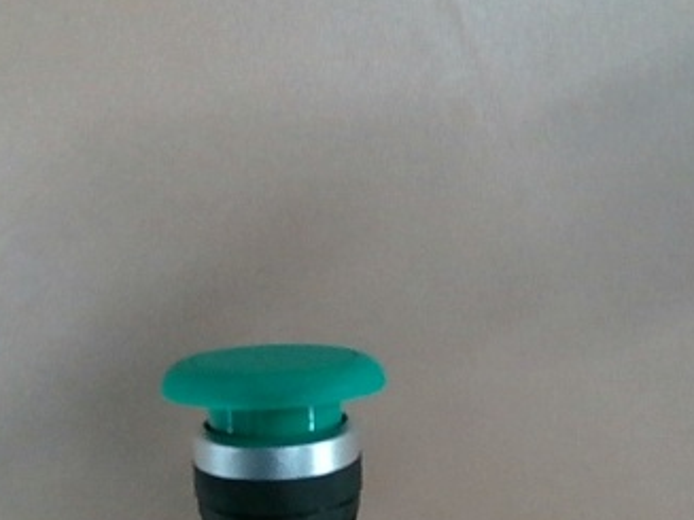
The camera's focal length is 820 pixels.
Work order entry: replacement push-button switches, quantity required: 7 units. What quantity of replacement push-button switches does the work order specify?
The work order specifies 7 units.
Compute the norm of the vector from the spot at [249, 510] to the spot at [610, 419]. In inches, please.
7.5 in
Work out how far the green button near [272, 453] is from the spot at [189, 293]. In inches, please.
6.1 in
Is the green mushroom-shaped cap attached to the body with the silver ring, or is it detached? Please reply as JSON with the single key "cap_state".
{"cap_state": "attached"}
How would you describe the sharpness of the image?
Somewhat soft and slightly blurry.
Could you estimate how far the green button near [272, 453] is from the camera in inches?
5.3 in
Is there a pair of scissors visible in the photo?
No, there is not.
